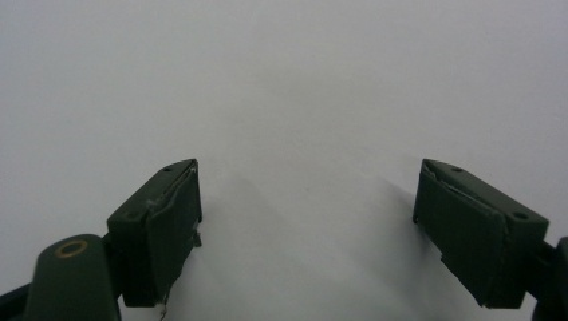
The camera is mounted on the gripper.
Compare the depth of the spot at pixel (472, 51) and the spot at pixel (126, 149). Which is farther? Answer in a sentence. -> Comparing the spot at pixel (126, 149) and the spot at pixel (472, 51), the more distant object is the spot at pixel (472, 51).
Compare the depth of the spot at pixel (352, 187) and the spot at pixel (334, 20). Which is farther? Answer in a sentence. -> Comparing the spot at pixel (334, 20) and the spot at pixel (352, 187), the more distant object is the spot at pixel (334, 20).
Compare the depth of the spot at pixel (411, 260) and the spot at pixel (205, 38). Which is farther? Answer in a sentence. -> Comparing the spot at pixel (205, 38) and the spot at pixel (411, 260), the more distant object is the spot at pixel (205, 38).
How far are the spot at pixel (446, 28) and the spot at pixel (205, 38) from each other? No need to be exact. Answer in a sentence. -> The spot at pixel (205, 38) lies at a distance from the spot at pixel (446, 28) of about 13 centimeters.
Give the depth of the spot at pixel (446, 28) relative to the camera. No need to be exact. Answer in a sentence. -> The spot at pixel (446, 28) appears at a camera distance of 16 centimeters.
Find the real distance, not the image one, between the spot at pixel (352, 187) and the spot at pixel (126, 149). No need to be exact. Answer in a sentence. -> The spot at pixel (352, 187) and the spot at pixel (126, 149) sit about 9 centimeters from each other.
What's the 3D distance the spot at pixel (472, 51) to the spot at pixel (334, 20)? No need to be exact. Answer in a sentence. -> The real-world distance between the spot at pixel (472, 51) and the spot at pixel (334, 20) is approximately 7 centimeters.
